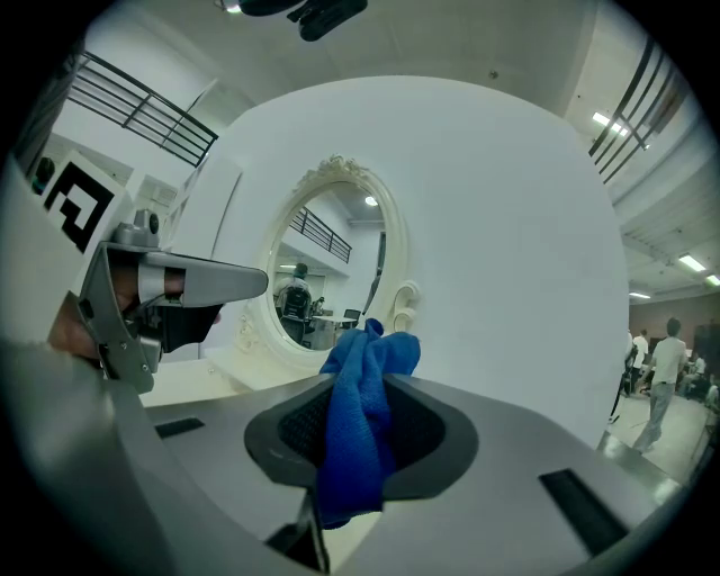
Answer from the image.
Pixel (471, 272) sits 36.4 cm from the camera.
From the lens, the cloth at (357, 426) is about 7.2 cm away.
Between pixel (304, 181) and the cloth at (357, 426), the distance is 69.0 cm.
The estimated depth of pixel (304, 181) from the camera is 54.4 cm.
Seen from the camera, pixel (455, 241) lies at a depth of 38.5 cm.
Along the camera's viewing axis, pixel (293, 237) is 57.9 cm out.
